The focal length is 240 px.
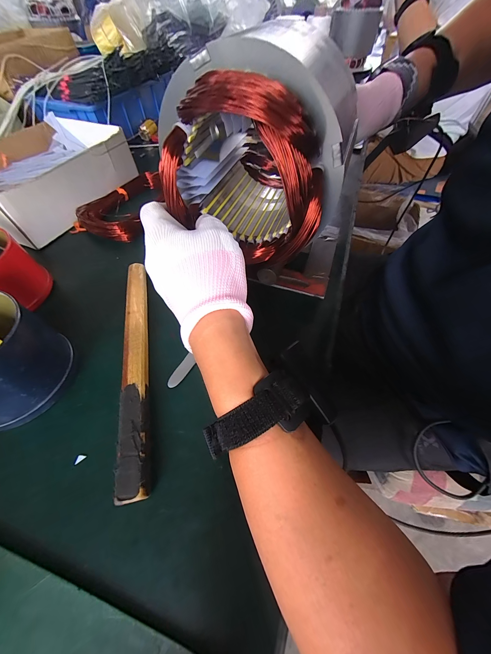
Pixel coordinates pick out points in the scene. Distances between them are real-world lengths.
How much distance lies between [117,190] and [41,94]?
13.21 inches

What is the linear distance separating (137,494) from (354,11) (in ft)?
4.68

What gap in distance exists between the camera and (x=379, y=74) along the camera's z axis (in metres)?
0.28

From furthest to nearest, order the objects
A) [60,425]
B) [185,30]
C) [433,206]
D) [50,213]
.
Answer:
[433,206]
[185,30]
[50,213]
[60,425]

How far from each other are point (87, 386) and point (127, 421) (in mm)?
71

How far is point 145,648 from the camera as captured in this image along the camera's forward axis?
0.14 meters

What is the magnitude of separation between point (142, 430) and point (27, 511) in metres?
0.10

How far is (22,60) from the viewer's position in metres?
0.51

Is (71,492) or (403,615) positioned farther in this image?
(71,492)

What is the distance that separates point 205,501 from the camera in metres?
0.18

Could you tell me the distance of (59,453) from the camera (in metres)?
0.20

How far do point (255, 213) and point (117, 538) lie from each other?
0.31 m

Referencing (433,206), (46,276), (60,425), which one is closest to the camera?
(60,425)

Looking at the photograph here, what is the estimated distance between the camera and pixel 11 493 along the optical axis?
18.6cm

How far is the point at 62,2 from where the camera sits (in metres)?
0.80

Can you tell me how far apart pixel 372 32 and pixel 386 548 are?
1.45 m

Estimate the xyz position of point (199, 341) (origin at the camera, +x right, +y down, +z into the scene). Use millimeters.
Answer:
(-31, 10, 163)

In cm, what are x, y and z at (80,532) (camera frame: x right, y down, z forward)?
(-11.9, 14.9, 17.2)

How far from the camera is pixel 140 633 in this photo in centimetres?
14.3

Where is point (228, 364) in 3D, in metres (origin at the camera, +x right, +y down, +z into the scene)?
(-0.011, 0.024, 0.150)

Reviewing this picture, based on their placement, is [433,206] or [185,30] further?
[433,206]

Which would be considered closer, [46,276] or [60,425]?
[60,425]

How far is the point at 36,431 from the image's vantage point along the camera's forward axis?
0.21 meters
